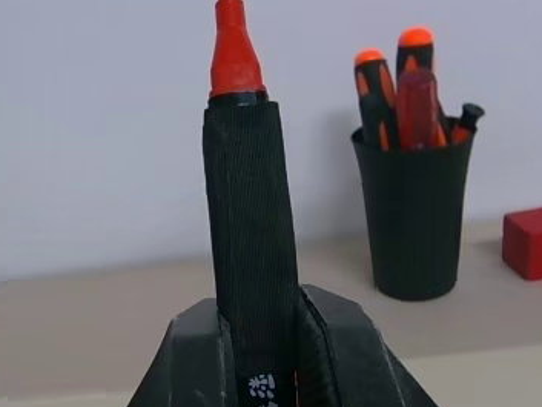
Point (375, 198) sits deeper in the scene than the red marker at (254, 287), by 35.8cm.
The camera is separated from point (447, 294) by 46.0cm.
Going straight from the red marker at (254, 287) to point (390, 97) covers 35.1cm.
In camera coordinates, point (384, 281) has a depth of 46.5cm.
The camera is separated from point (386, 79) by 45.8cm.
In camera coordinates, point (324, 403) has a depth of 7.0cm.
